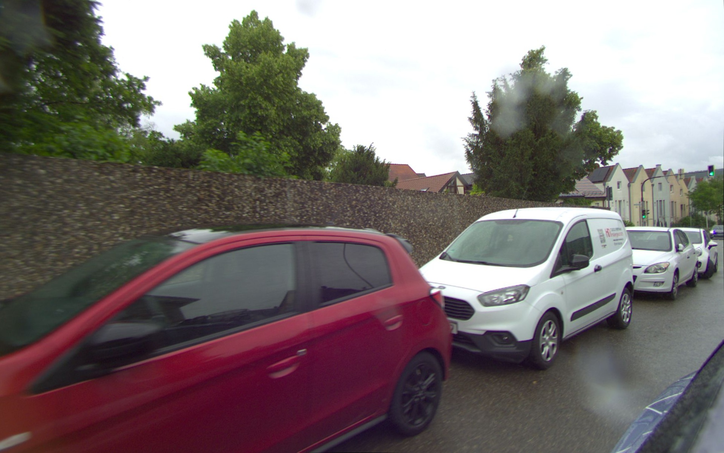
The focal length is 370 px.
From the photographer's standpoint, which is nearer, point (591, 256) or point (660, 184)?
point (591, 256)

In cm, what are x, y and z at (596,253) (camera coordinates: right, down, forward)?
(312, 39, 487)

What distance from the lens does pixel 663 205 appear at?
194ft

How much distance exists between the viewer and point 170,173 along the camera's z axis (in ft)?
17.7

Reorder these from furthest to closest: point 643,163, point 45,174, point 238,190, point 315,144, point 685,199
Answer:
1. point 685,199
2. point 643,163
3. point 315,144
4. point 238,190
5. point 45,174

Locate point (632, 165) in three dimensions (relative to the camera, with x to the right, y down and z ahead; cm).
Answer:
(4309, -850, 5856)

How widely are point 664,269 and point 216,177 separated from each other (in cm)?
855

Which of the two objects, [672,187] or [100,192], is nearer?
[100,192]

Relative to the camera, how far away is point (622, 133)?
2193 centimetres

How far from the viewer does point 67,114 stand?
410 inches

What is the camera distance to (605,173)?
55.8m

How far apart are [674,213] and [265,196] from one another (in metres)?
77.8

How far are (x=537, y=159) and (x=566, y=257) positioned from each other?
39.1ft

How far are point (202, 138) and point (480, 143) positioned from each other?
1292cm

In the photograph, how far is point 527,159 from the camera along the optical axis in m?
14.7

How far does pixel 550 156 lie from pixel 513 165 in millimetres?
1543

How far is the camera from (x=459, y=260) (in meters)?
4.73

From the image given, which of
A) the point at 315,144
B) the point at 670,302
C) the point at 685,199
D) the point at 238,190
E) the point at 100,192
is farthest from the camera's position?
the point at 685,199

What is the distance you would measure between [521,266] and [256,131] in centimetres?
475

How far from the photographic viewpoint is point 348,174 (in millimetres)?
31163

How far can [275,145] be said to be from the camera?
19.4 meters

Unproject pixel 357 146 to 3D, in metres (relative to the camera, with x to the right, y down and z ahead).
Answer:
(0.06, -6.18, 31.72)

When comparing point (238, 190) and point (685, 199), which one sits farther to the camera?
point (685, 199)
